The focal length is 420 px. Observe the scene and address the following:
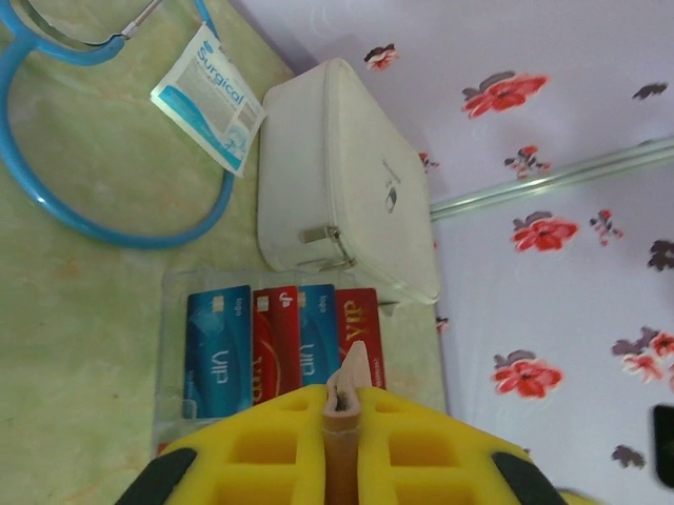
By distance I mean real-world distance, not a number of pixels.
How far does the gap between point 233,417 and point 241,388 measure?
0.207 m

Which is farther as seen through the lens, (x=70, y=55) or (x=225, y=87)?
(x=225, y=87)

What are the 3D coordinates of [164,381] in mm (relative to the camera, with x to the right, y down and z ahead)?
(-115, 86, 274)

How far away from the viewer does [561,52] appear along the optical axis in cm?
54.4

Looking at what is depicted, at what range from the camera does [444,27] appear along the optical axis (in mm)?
500

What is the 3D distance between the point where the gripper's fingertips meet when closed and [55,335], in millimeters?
202

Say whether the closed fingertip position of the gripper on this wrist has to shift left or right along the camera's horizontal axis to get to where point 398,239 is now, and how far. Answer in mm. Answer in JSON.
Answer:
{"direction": "right", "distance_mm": 67}

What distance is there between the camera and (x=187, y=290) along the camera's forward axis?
305 mm

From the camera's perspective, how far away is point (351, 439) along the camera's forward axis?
0.065 m

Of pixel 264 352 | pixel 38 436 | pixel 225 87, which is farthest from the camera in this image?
pixel 225 87

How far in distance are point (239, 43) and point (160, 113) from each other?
0.163 metres

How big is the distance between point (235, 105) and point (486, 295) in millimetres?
640

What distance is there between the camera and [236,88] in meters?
0.386

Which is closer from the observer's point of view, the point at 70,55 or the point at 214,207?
the point at 70,55

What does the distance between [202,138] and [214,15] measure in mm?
156

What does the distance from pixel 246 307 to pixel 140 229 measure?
9.1cm

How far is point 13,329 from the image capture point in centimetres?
20.8

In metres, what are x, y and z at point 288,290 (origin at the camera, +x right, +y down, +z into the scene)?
(-0.035, 0.028, 0.297)

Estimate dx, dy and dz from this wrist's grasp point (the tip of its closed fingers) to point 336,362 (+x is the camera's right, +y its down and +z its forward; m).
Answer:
(-0.001, 0.048, 0.196)

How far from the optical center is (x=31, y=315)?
0.710 feet

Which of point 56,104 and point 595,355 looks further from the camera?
point 595,355

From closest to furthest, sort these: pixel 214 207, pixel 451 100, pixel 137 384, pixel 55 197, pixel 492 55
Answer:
pixel 55 197
pixel 137 384
pixel 214 207
pixel 492 55
pixel 451 100

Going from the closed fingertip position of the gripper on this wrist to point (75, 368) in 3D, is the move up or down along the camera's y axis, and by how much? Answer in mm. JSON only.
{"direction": "down", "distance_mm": 35}

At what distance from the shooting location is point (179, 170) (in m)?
0.326

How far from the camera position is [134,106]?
301 millimetres

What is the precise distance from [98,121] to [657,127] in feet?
2.734

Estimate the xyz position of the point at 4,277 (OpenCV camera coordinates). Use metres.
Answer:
(-0.170, 0.013, 0.210)
